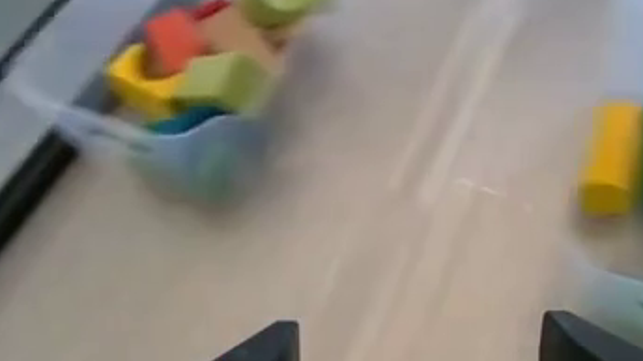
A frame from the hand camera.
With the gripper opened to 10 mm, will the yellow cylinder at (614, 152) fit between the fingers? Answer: No
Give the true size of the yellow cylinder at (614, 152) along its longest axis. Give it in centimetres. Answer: 7 cm
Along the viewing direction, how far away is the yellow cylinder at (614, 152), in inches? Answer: 13 in
